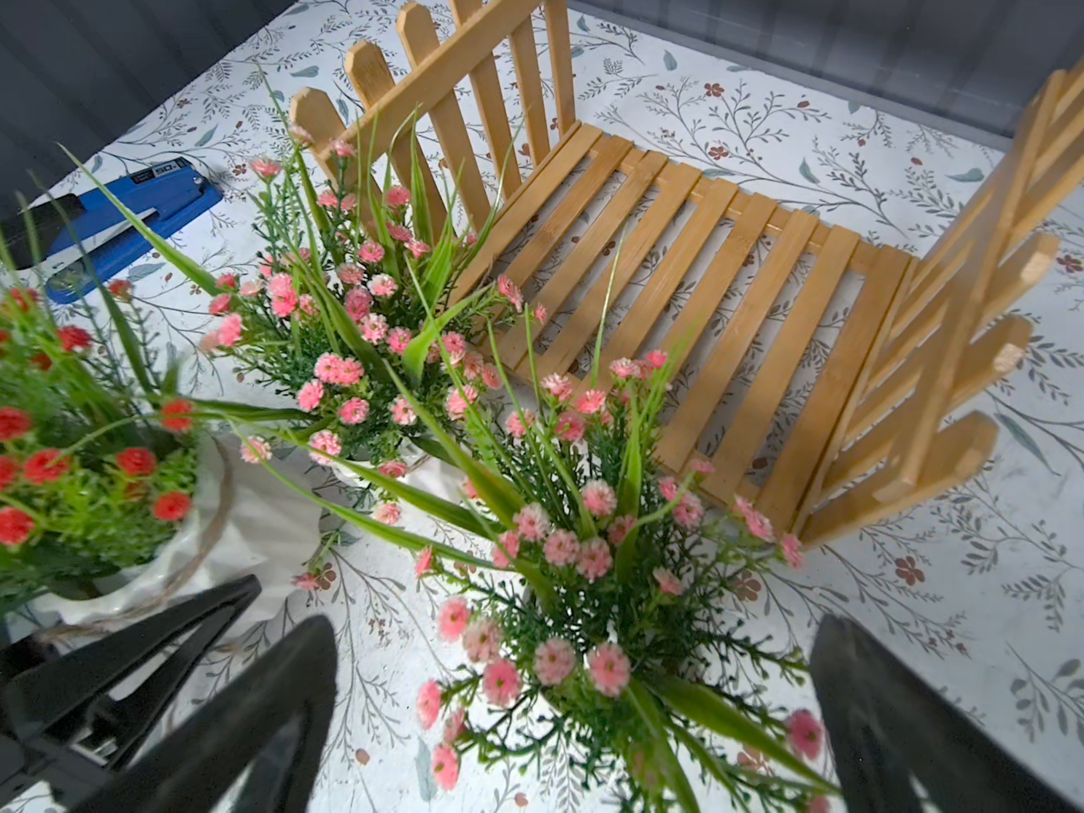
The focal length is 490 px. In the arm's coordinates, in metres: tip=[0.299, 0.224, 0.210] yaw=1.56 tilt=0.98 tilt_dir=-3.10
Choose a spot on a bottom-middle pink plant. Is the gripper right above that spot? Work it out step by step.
Bottom-middle pink plant: at (563, 544)
Spot straight below the gripper: (596, 653)
Gap right in the image ≈ -0.010 m
Gap up in the image ≈ 0.026 m
Image right, in the arm's axes = (cos(yaw), sin(yaw)) = (cos(1.56), sin(1.56)) = (0.011, 1.000)
Image up, in the arm's axes = (-sin(yaw), cos(yaw)) = (-1.000, 0.011)
Move = gap right * image right + gap up * image up = -0.010 * (0.011, 1.000) + 0.026 * (-1.000, 0.011) = (-0.026, -0.010) m
New position = tip + move = (0.299, 0.224) + (-0.026, -0.010) = (0.273, 0.214) m
Length of the move = sqrt((-0.026)^2 + (-0.010)^2) = 0.028 m
Lined up (within 0.02 m)? 0.028 >= 0.02, so no
